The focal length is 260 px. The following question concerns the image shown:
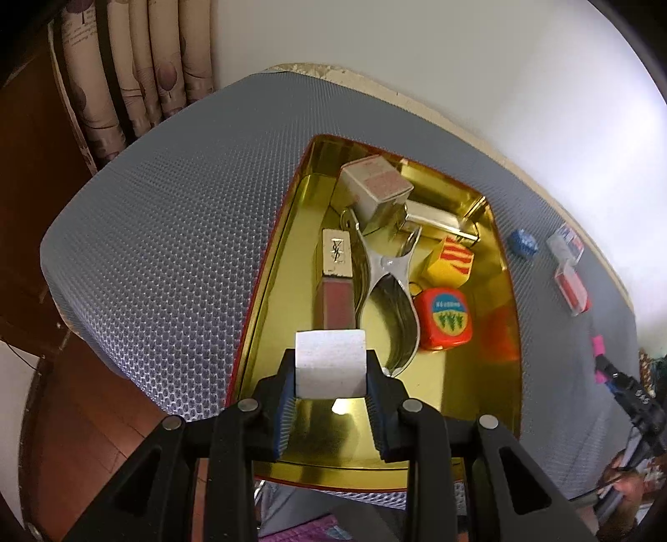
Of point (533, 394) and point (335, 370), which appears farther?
point (533, 394)

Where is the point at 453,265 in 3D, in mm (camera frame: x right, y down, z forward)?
(95, -16, 179)

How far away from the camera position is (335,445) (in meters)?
0.140

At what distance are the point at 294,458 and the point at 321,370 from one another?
0.078 metres

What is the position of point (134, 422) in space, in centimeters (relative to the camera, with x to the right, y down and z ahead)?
(-61.0, 42.4, 54.5)

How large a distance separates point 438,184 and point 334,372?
19.6 centimetres

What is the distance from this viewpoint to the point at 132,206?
0.614 ft

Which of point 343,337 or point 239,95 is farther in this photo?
point 239,95

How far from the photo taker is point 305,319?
0.170m

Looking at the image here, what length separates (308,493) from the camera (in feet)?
0.588

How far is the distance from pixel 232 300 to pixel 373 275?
0.322 feet

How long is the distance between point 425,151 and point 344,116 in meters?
0.124

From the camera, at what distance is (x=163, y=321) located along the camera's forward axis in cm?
15.3

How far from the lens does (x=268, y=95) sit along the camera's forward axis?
1.016ft

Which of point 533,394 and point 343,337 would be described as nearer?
point 343,337

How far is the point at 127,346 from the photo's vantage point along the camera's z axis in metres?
0.140

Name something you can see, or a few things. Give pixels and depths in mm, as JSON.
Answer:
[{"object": "white block", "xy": [330, 363], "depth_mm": 105}, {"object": "gold tray", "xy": [507, 292], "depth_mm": 163}, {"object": "tin", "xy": [507, 375], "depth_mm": 141}]

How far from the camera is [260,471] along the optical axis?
3.34 inches
